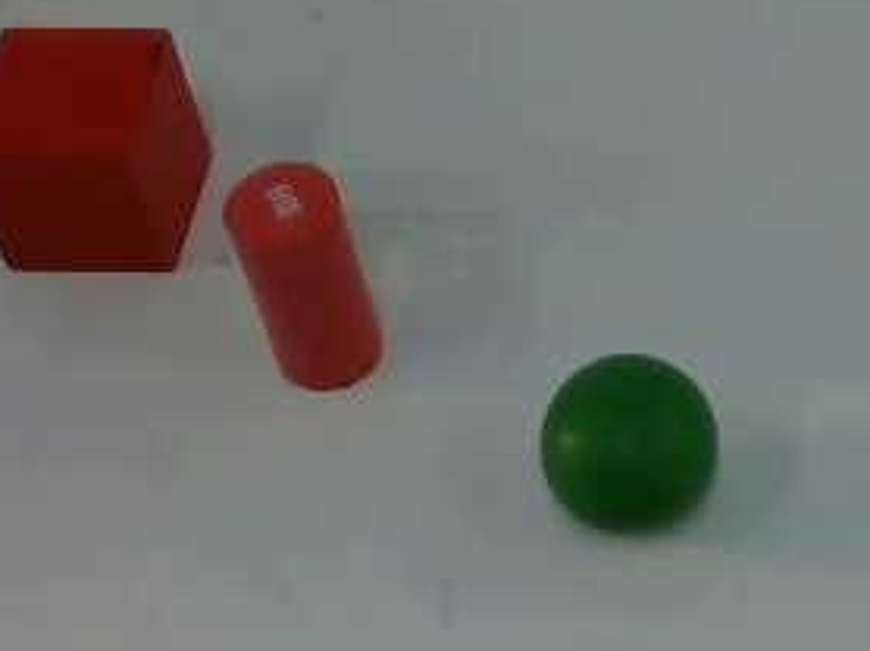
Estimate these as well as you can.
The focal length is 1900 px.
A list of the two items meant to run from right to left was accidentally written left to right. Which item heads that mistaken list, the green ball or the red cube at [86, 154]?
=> The red cube
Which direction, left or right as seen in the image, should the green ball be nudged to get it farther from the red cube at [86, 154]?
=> Right
